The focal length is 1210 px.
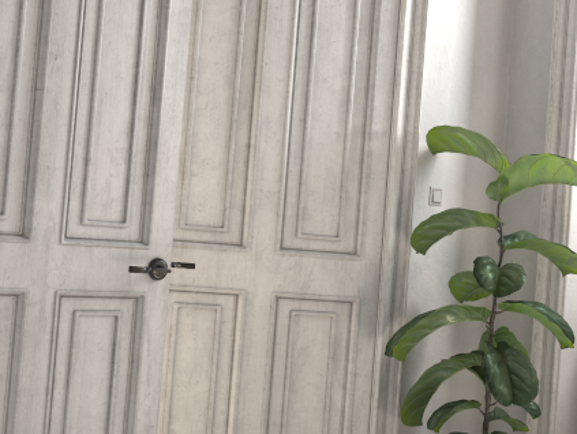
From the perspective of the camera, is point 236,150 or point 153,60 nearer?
point 153,60

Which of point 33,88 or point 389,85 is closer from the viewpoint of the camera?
point 33,88

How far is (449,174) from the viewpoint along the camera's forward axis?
533 cm

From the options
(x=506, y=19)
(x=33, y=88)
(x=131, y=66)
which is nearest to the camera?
(x=33, y=88)

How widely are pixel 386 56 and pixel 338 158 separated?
1.55ft

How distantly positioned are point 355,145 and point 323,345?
2.73 ft

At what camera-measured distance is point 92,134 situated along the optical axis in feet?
13.5

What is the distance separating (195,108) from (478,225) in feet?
4.03

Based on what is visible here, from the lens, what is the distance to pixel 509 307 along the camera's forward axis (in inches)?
195

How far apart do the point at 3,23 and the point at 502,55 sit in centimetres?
251

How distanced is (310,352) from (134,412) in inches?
38.4

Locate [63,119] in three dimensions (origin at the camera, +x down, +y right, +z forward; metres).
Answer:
(-0.33, -0.76, 4.02)

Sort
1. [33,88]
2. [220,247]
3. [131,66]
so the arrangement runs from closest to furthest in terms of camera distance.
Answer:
[33,88] → [131,66] → [220,247]

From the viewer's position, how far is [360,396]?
16.6ft

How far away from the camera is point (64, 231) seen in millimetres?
4070

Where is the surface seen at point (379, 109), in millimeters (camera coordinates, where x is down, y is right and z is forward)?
(-444, 373, 5065)

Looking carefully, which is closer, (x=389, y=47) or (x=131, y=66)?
(x=131, y=66)

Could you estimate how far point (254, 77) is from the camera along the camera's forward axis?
16.1 feet

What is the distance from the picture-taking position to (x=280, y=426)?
16.4 feet

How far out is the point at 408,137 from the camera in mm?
5110

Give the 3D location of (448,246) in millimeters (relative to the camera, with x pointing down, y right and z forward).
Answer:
(122, 678, 5347)

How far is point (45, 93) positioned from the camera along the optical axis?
3.96 metres

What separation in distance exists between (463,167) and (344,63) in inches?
29.7
